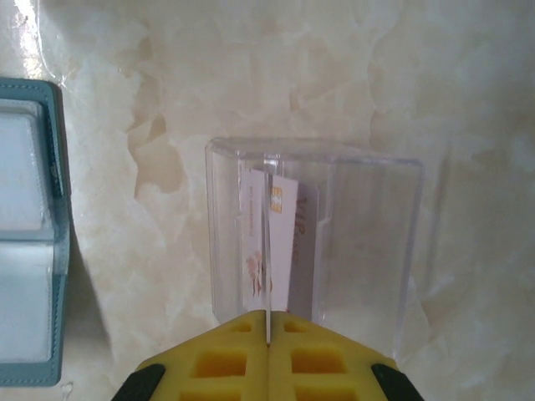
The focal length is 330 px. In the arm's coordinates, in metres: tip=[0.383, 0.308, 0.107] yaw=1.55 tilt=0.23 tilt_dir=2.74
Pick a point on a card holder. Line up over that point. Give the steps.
Card holder: pixel (34, 196)
Spot straight below the gripper: (253, 229)
Offset right in the picture ≈ -0.109 m
Offset up in the picture ≈ 0.022 m
Picture right, in the arm's axes = (cos(yaw), sin(yaw)) = (cos(1.55), sin(1.55)) = (0.021, 1.000)
Picture up, in the arm's axes = (-sin(yaw), cos(yaw)) = (-1.000, 0.021)
Move = offset right × picture right + offset up × picture up = -0.109 × (0.021, 1.000) + 0.022 × (-1.000, 0.021) = (-0.024, -0.109) m
New position = tip + move = (0.383, 0.308) + (-0.024, -0.109) = (0.359, 0.199) m
Length of the move = √((-0.024)² + (-0.109)²) = 0.112 m
Already lined up (within 0.02 m)? 0.112 ≥ 0.02, so no
